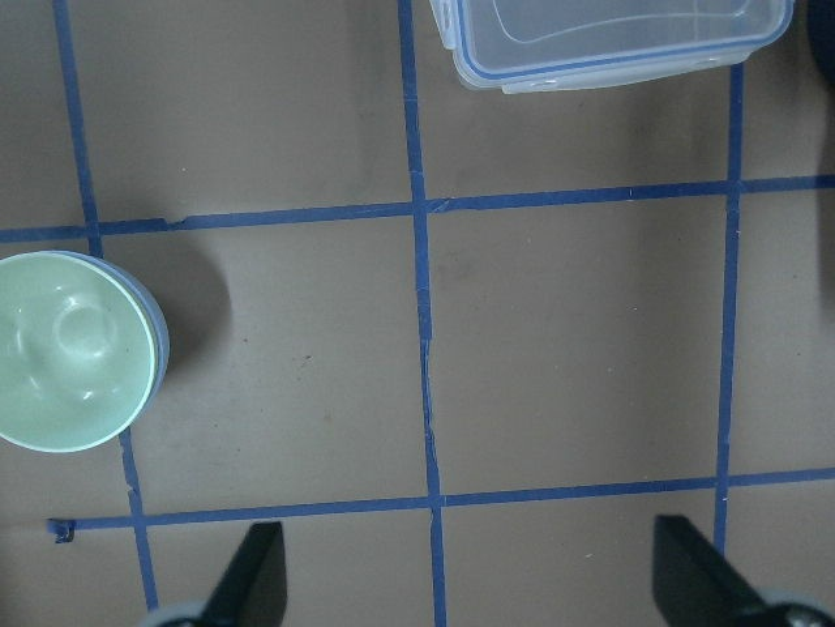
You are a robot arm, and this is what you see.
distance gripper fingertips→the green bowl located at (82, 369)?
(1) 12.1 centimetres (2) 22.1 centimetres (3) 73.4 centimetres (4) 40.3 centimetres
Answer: 4
